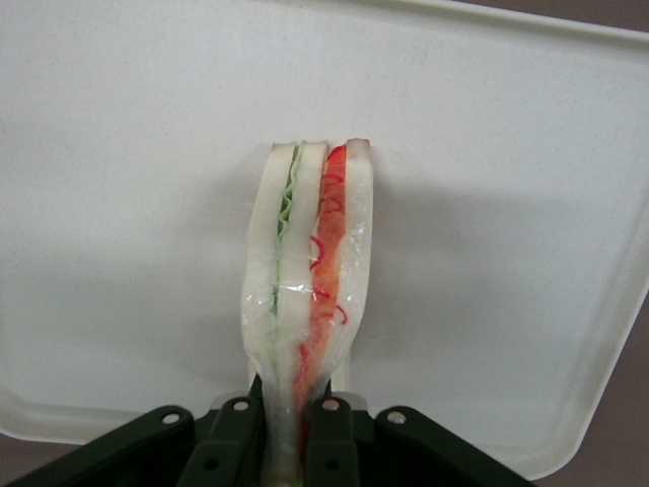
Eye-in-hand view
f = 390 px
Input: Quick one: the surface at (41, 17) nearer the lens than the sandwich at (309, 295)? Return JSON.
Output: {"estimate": false}
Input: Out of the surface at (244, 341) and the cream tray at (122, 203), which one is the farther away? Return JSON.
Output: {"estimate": "cream tray at (122, 203)"}
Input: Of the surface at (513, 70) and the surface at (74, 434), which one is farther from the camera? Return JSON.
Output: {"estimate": "surface at (74, 434)"}
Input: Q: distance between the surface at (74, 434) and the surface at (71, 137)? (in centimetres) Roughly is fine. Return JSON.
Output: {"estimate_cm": 18}
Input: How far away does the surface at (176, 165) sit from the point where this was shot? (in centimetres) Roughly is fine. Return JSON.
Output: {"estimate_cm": 20}
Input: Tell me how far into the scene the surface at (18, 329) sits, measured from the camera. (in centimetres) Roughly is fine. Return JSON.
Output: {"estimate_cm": 23}
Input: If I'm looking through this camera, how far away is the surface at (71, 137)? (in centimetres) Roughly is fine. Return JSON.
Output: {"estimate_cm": 19}
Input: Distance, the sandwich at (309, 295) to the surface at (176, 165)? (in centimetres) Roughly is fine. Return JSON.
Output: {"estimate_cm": 11}
